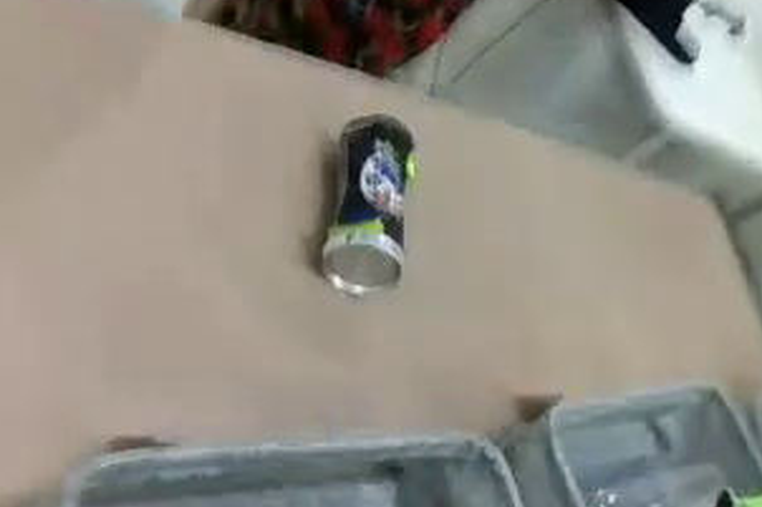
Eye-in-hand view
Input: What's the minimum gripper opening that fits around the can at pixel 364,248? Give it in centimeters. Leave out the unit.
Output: 4.7
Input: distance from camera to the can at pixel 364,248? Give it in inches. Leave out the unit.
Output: 23.5
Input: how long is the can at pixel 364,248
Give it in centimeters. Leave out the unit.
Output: 13.3
